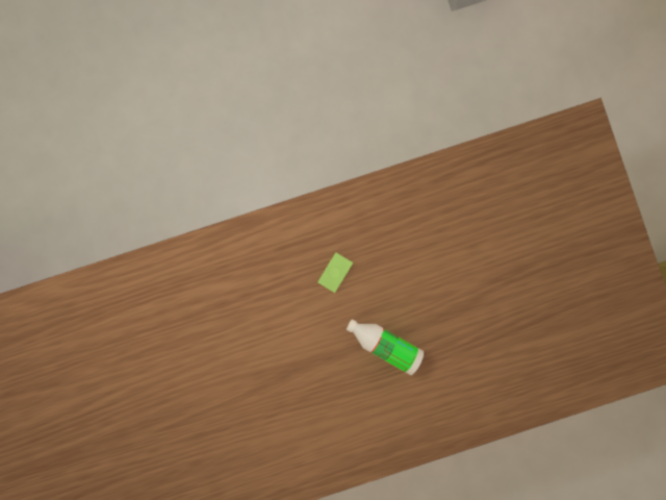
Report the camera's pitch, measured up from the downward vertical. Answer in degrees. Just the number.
1
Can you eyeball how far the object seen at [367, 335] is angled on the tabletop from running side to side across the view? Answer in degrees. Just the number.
30
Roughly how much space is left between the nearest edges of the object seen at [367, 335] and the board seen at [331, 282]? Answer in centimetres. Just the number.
8.0
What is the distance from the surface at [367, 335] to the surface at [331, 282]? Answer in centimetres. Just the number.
16.4
